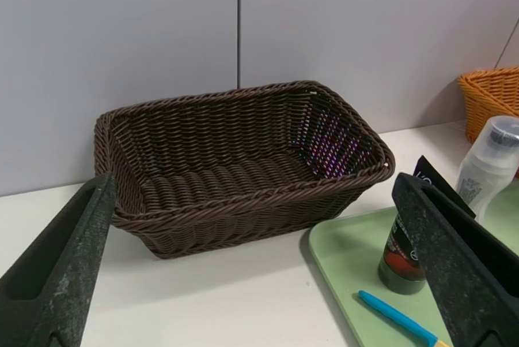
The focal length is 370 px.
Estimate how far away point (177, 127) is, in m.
0.472
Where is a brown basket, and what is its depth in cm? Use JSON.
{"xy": [241, 164], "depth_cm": 51.6}
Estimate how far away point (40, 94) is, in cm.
42.1
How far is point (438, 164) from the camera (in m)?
0.524
